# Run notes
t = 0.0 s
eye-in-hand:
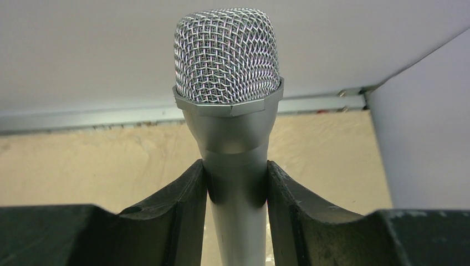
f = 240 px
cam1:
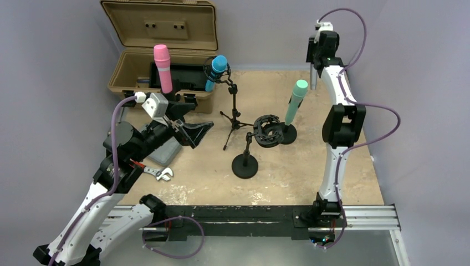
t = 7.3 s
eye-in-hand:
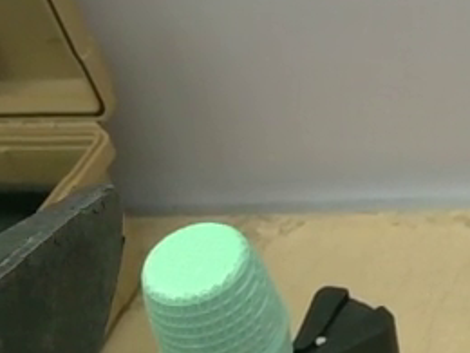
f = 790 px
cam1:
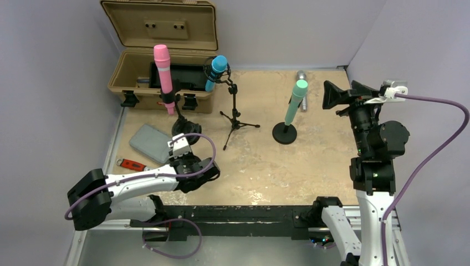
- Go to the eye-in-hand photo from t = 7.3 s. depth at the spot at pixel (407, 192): 808 millimeters
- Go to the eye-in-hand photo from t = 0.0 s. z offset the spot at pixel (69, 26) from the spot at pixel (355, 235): 138 millimeters
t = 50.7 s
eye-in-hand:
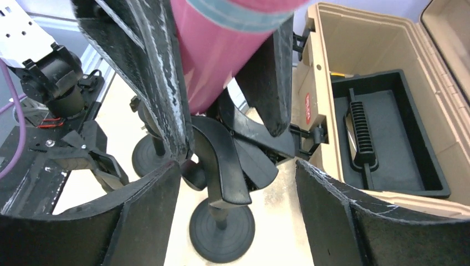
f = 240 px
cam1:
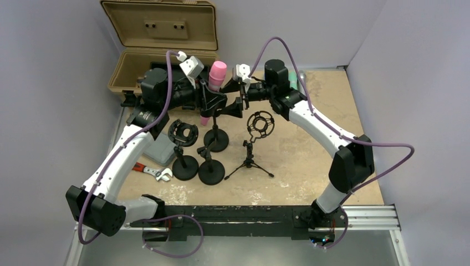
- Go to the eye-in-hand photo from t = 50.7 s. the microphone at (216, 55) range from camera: 78 millimeters
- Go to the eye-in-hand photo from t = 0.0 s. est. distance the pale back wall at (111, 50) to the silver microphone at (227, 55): 171 millimeters
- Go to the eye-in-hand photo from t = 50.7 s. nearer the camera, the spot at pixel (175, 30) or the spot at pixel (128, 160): The spot at pixel (175, 30)
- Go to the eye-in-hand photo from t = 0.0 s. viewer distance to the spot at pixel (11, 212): 36 millimeters
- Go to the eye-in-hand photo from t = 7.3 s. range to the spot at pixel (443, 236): 753 millimeters
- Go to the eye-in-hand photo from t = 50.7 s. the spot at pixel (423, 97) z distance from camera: 444 millimeters
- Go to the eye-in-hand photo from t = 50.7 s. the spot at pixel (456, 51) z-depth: 446 millimeters
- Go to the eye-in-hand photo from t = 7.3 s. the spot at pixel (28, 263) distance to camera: 112 millimeters
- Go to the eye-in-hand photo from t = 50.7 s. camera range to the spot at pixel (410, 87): 480 millimeters
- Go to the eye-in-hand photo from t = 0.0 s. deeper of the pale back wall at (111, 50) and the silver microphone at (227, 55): The pale back wall
